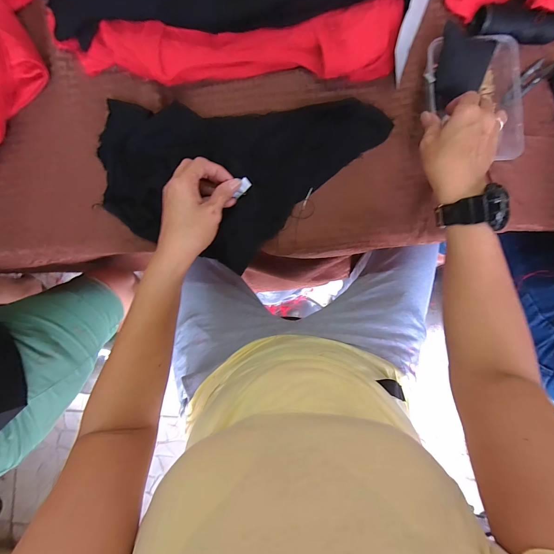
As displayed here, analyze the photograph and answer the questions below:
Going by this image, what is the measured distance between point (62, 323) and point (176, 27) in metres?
0.56

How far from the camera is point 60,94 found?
0.42 m

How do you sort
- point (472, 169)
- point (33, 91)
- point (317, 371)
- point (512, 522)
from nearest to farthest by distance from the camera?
point (512, 522)
point (472, 169)
point (317, 371)
point (33, 91)

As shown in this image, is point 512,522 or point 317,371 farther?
point 317,371

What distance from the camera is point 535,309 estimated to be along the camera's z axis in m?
0.52

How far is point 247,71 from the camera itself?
42.0cm

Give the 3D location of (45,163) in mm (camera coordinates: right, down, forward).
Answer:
(-334, -164, 413)

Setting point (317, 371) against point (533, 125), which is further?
point (533, 125)

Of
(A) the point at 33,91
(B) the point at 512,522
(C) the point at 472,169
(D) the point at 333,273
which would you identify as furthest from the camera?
(D) the point at 333,273

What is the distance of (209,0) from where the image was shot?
0.36 m

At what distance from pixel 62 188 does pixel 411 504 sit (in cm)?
53.3

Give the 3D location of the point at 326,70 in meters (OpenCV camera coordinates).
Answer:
(0.069, -0.288, 0.396)

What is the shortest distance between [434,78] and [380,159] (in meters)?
0.12

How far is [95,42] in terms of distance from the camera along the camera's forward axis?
381 mm

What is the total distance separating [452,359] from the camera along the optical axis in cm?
32.9

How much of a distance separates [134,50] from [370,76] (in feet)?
1.08

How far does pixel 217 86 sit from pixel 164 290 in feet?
1.08

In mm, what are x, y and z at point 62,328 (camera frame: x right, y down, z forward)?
(-428, 103, 578)

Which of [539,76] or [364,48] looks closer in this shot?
[364,48]

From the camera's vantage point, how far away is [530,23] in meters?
0.39

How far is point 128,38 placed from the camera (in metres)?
0.37

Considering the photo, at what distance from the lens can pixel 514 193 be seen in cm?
42.4

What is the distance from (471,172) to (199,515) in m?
0.40
